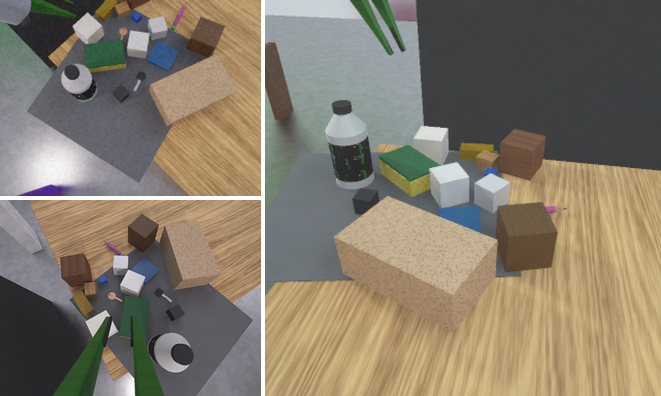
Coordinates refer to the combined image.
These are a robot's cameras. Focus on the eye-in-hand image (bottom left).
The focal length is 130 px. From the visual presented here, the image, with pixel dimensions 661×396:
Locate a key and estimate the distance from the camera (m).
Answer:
[113,297], 0.367 m

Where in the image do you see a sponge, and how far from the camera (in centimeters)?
(137, 310), 31.9 centimeters

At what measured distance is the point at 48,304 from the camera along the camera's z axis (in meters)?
1.035

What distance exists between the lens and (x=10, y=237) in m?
1.363

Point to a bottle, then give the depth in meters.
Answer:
(170, 351), 0.204 meters

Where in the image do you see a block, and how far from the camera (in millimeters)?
[132, 284], 330 millimeters

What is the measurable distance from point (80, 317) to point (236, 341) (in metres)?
1.052

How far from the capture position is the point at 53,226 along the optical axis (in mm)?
449

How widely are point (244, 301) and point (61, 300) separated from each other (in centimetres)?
167.6

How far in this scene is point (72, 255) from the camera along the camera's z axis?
0.339m

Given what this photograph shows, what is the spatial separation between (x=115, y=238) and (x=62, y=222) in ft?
0.675

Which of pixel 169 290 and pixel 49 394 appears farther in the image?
pixel 49 394

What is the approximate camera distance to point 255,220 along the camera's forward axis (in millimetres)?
475

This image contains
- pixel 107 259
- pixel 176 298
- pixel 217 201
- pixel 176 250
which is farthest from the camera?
pixel 217 201

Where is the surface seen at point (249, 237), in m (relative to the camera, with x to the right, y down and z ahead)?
(0.417, -0.213, 0.449)

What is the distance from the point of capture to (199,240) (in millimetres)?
355

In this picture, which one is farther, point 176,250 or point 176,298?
point 176,298

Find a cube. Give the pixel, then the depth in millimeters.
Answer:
(97,322), 294 millimeters

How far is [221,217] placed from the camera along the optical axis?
477 mm

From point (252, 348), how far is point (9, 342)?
1.614m

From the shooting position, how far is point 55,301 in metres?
1.151

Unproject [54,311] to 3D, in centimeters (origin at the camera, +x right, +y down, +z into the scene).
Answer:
(-64.9, 11.2, 108.4)
